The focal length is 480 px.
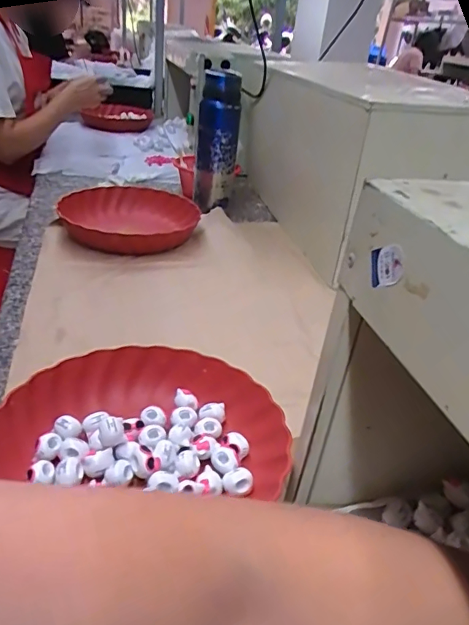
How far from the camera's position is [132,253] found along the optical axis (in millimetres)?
832

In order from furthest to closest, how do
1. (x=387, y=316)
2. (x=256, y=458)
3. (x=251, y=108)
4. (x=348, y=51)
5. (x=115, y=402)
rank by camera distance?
(x=348, y=51) > (x=251, y=108) > (x=115, y=402) > (x=256, y=458) > (x=387, y=316)

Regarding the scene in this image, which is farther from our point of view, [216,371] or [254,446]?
[216,371]

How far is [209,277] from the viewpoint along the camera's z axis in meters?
0.822

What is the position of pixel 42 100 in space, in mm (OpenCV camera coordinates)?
(-540, -597, 1361)

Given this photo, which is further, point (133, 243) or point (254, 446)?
point (133, 243)

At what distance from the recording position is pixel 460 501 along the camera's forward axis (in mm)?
385

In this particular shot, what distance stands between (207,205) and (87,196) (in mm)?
255

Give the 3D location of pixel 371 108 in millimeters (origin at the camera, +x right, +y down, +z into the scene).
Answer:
(188, -281, 666)

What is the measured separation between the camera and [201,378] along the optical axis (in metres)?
0.513

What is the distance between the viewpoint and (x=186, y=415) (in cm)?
46.7

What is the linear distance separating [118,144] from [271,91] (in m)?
0.704

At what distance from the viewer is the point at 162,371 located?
51.4 centimetres

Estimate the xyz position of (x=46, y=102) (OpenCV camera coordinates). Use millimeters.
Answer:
(-542, -608, 1399)

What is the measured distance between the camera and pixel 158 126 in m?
1.902

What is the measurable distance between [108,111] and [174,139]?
34.7 centimetres

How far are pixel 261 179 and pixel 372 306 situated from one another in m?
1.225

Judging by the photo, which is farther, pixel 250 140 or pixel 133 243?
pixel 250 140

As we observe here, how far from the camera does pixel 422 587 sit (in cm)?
22.2

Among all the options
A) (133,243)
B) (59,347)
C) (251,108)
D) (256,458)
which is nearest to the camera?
(256,458)

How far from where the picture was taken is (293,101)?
1.126m

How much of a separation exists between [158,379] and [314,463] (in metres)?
0.211

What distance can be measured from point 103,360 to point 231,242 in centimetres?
45.1
